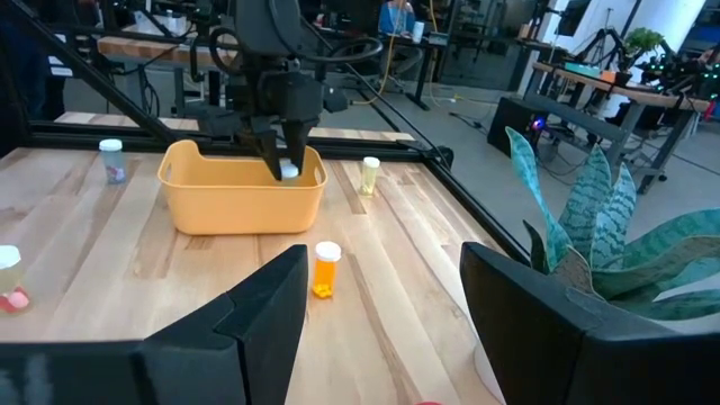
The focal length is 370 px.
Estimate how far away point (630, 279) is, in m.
0.246
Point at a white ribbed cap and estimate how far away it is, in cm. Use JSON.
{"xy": [110, 145], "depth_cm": 51.1}
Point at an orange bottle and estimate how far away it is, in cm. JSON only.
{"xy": [329, 252], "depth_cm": 37.5}
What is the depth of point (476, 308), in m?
0.096
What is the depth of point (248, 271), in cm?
41.7
